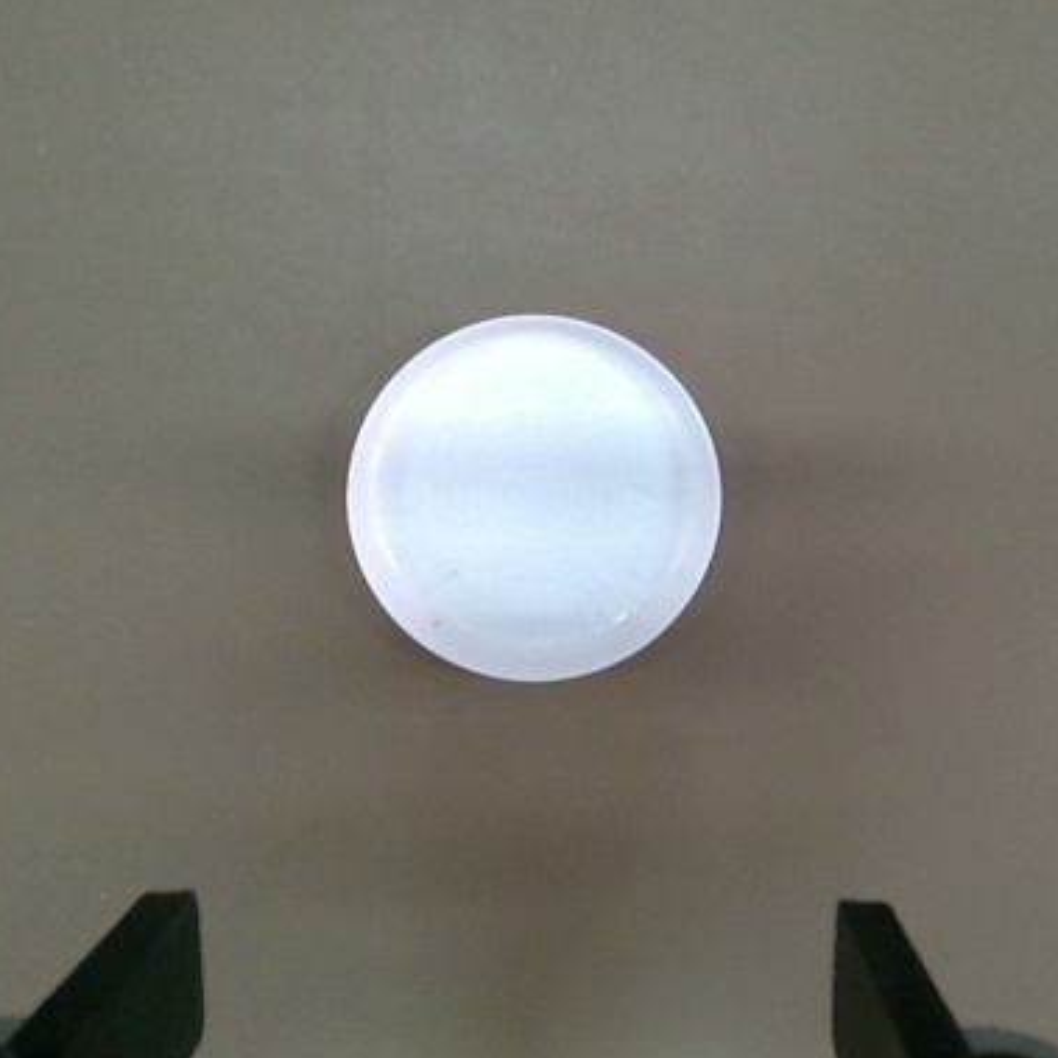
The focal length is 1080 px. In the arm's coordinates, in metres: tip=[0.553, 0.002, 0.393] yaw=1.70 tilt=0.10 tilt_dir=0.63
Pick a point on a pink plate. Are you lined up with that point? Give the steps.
Pink plate: at (534, 495)
Going straight down, the gripper lands at: (530, 492)
Offset right in the image: about 0.002 m
Offset up in the image: about -0.002 m
Image right, in the arm's axes = (cos(yaw), sin(yaw)) = (cos(1.70), sin(1.70)) = (-0.129, 0.992)
Image up, in the arm's axes = (-sin(yaw), cos(yaw)) = (-0.992, -0.129)
Move = offset right * image right + offset up * image up = 0.002 * (-0.129, 0.992) + (-0.002) * (-0.992, -0.129) = (0.002, 0.002) m
Goal = tip + move = (0.553, 0.002) + (0.002, 0.002) = (0.555, 0.004) m
Length of the move = sqrt(0.002^2 + 0.002^2) = 0.003 m
Lined up (within 0.02 m)? 0.003 < 0.02, so yes
